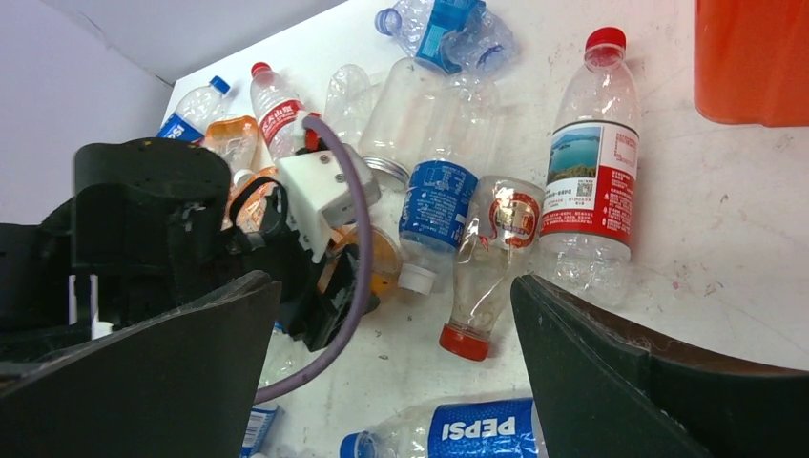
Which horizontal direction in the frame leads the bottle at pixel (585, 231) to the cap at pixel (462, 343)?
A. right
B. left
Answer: B.
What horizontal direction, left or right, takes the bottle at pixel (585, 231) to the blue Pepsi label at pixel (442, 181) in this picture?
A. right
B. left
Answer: B.
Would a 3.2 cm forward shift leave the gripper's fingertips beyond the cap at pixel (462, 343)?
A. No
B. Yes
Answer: A.
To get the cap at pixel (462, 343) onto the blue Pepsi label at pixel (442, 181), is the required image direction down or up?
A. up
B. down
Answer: A.
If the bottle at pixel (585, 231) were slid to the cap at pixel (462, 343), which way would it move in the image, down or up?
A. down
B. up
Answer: A.
